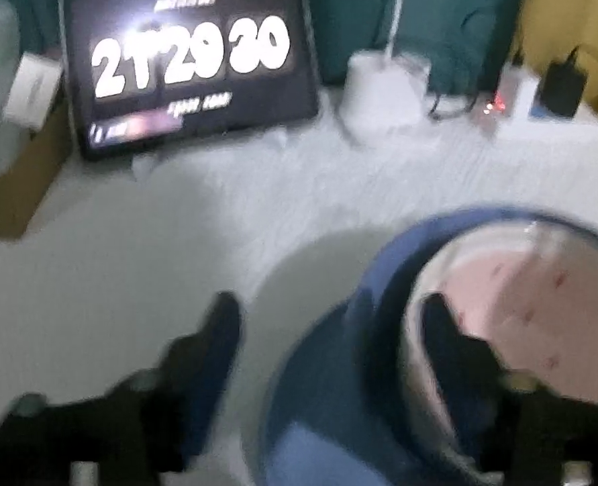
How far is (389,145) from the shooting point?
15.72 inches

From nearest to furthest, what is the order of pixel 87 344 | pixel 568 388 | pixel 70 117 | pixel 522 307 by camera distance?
pixel 568 388, pixel 522 307, pixel 87 344, pixel 70 117

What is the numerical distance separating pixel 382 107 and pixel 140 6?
267 millimetres

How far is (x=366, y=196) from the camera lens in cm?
35.0

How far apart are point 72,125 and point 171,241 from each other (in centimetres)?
15.2

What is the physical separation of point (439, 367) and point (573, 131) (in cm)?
48.5

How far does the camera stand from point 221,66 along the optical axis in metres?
0.36

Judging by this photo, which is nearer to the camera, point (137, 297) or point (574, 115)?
point (137, 297)

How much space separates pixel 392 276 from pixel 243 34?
1.007 ft

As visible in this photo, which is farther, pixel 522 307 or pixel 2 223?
pixel 2 223

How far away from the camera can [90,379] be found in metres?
0.22

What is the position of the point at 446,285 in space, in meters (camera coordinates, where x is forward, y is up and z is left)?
(0.166, -0.019, -0.062)

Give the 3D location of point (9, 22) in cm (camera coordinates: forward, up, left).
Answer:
(24.7, 17.6, 25.2)

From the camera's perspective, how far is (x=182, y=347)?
0.10 metres

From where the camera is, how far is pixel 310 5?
1.356 ft

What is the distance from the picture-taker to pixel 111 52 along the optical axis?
32.0 cm

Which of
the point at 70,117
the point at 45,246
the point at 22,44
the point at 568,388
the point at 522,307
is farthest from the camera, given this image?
the point at 22,44

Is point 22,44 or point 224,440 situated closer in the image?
point 224,440

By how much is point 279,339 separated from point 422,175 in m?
0.22

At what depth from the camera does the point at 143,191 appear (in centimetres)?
34.1

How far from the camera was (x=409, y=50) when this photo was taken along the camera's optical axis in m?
0.43

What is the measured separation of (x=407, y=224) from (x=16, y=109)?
32.7 cm

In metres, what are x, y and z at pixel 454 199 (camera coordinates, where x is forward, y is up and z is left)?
(0.352, 0.038, -0.140)
